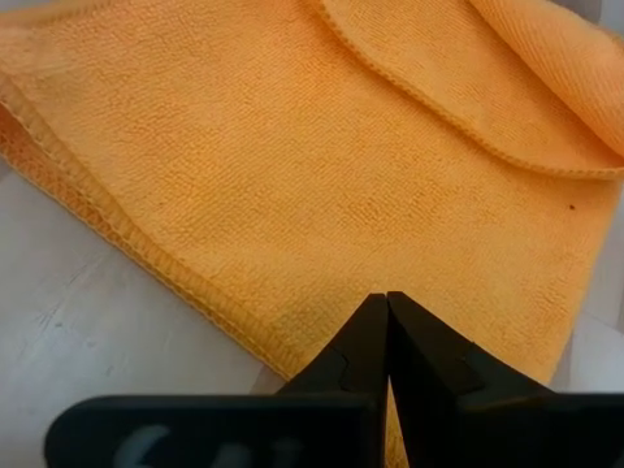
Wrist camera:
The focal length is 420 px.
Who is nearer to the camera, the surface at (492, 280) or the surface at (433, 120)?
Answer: The surface at (492, 280) is nearer the lens.
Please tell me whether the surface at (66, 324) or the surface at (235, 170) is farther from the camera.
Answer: The surface at (235, 170) is further.
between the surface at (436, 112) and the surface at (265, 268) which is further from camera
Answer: The surface at (436, 112), I'd say.
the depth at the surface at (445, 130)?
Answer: Estimated at 0.167 m.
